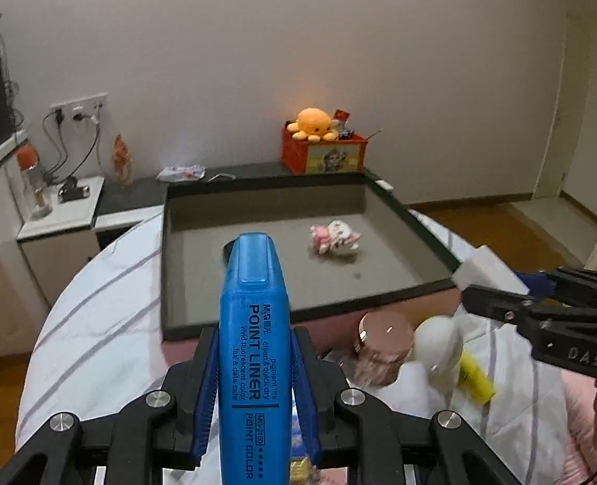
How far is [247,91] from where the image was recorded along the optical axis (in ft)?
4.050

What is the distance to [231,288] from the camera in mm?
114

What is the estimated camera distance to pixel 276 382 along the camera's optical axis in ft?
0.318

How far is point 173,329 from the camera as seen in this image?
20.0 cm

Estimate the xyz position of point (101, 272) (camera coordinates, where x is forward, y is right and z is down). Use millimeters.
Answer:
(312, -218, 33)

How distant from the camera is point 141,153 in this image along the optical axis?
1.187 m

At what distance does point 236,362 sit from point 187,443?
39mm

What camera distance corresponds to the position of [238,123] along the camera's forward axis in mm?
1299

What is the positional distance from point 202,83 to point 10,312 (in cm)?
113.0

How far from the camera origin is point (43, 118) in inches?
35.83

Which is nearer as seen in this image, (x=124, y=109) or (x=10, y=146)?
(x=10, y=146)

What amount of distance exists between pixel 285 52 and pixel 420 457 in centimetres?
142.0

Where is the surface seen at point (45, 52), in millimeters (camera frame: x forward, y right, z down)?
(774, -907, -740)

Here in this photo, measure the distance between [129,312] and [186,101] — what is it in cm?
112.0

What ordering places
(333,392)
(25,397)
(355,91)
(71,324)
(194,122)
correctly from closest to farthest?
1. (333,392)
2. (25,397)
3. (71,324)
4. (194,122)
5. (355,91)

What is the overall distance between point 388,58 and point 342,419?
5.521 feet

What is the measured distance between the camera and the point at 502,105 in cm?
185.9

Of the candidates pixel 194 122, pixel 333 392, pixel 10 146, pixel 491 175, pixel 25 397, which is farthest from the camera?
pixel 491 175

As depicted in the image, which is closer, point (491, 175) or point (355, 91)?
point (355, 91)

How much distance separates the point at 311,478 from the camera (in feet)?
0.565

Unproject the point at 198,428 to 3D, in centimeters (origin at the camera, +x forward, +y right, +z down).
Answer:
(6.7, -2.3, 4.6)

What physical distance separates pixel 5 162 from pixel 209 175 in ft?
2.659

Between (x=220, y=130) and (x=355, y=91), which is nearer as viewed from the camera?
(x=220, y=130)
